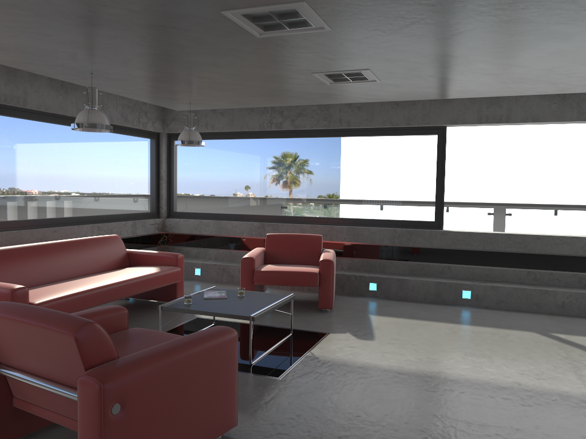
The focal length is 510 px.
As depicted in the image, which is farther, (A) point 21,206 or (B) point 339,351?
(A) point 21,206

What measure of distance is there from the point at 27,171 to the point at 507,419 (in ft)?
19.6

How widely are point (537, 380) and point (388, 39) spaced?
2965 millimetres

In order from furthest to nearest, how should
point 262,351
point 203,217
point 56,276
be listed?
point 203,217 → point 56,276 → point 262,351

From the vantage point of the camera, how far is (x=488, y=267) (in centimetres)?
704

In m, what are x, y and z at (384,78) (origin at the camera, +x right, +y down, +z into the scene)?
(0.90, -1.40, 5.02)

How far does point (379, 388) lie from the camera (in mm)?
3913

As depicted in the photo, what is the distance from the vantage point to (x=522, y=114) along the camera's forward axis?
6.79 m

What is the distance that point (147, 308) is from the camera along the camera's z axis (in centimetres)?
636

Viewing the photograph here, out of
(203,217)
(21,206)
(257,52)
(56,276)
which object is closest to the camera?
(257,52)

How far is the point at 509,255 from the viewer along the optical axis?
6.94 metres

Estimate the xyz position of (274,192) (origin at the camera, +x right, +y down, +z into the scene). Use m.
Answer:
(-0.30, -0.44, 8.32)

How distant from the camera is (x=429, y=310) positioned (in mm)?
6489

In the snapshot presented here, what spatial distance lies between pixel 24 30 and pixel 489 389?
4383 mm

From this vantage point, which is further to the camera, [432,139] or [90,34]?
[432,139]

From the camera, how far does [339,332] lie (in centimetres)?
541

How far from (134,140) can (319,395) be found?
5.95 m

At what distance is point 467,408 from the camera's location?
3.58 metres

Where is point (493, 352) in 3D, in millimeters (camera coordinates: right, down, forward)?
(1910, 1271, 4847)

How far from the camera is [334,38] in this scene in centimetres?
372

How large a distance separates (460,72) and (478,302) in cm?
330

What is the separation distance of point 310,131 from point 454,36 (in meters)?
4.43

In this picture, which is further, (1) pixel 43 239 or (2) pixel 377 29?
(1) pixel 43 239
